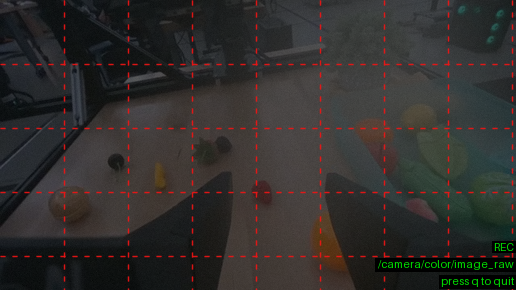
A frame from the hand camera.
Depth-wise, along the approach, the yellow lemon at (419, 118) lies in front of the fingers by 251 mm.
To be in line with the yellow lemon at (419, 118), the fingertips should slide 214 mm to the right.
